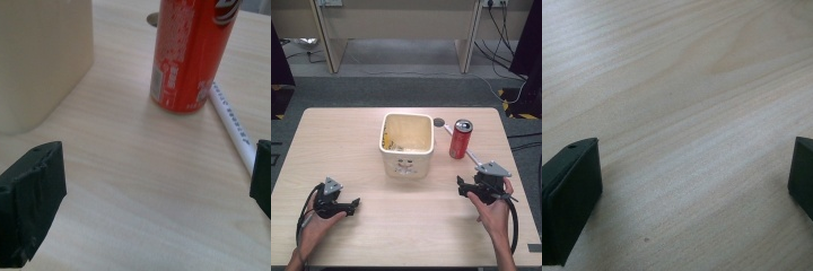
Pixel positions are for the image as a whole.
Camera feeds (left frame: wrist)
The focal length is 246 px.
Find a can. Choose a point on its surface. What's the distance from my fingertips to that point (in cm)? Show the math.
Where the fingertips would meet: pixel (155, 149), depth ≈ 11.2 cm
Can: pixel (187, 51), depth ≈ 18.4 cm
Ahead = object depth − fingertip depth = 18.4 − 11.2 = 7.2 cm
Right of the fingertips ≈ 3.0 cm
Down from the fingertips ≈ -7.0 cm
Straight-line distance = √(ahead² + right² + down²) = √(7.2² + 3.0² + (-7.0)²) = 10.5 cm
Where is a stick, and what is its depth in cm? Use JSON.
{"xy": [234, 128], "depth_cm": 21.6}
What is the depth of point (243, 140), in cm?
20.7
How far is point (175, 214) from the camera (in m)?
0.177
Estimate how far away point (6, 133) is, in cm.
21.2
